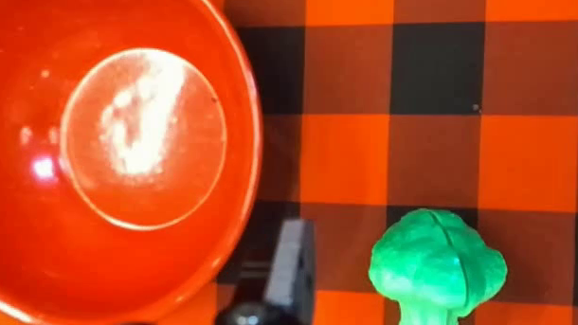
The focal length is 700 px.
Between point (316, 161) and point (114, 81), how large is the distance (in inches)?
4.31

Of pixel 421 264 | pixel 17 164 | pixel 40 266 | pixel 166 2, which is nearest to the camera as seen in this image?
pixel 421 264

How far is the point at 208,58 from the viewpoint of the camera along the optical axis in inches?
12.68

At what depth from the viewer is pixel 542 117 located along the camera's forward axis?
280 mm

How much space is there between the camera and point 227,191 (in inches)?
12.42

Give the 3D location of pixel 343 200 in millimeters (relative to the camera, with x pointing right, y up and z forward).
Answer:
(25, -17, 310)

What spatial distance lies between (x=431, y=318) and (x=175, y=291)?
4.05 inches

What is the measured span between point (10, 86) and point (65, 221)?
68 mm

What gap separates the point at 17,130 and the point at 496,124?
226mm

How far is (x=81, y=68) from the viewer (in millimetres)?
352

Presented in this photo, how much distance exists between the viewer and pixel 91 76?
1.158 feet

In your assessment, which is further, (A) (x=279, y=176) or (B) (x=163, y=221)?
(B) (x=163, y=221)

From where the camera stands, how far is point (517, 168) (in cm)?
28.4

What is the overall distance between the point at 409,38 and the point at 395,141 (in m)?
0.046

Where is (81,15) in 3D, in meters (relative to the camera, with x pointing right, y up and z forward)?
(-0.095, 0.068, 0.335)

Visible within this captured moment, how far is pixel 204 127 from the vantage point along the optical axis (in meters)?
0.334

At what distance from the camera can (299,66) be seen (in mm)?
317

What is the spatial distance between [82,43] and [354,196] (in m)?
0.151

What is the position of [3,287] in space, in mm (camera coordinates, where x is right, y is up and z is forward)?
(-121, -54, 314)

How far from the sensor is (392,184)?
30.3cm

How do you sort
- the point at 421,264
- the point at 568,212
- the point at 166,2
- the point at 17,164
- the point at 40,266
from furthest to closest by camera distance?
the point at 17,164 → the point at 40,266 → the point at 166,2 → the point at 568,212 → the point at 421,264

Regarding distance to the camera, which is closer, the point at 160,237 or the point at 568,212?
the point at 568,212

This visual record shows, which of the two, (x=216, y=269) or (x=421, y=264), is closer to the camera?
(x=421, y=264)
